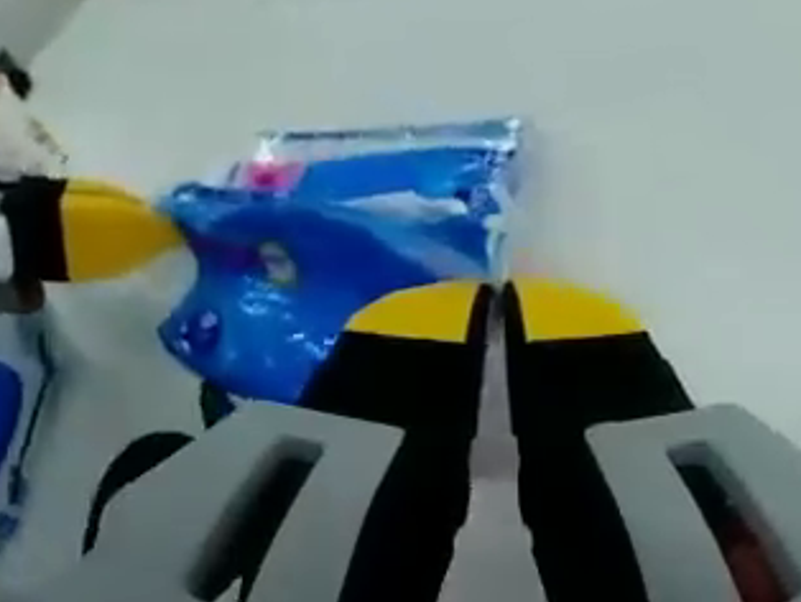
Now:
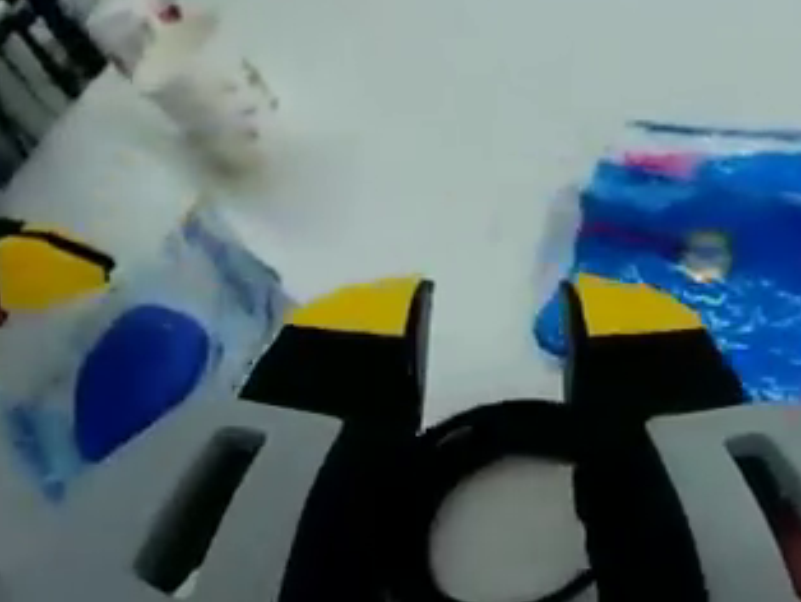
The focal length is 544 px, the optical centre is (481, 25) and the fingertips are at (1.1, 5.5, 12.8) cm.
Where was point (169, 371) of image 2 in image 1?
[1, 419]
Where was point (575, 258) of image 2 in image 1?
[198, 278]
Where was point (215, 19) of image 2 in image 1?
[32, 83]
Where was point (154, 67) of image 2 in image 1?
out of view
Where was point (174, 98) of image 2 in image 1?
out of view
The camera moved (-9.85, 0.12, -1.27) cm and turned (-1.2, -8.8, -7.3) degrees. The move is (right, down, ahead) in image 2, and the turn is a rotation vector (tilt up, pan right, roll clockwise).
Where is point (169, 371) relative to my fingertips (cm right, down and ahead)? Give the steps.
Match in image 1: (1, 419)
Lens distortion: too large to triangulate
Depth by eye: about 18.5 cm
Right of the camera: about -14.6 cm
Down from the camera: about 16.2 cm
From the fingertips = (right, down, depth) - fingertips = (-14.6, 16.2, 18.5) - (1.1, 5.5, 12.8) = (-15.7, 10.7, 5.7) cm
Between the fingers? no
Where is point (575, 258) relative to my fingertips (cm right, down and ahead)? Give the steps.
Match in image 1: (198, 278)
Lens distortion: too large to triangulate
Depth by eye: about 17.1 cm
Right of the camera: about 3.2 cm
Down from the camera: about 7.9 cm
From the fingertips = (right, down, depth) - fingertips = (3.2, 7.9, 17.1) - (1.1, 5.5, 12.8) = (2.1, 2.4, 4.3) cm
Between the fingers? no
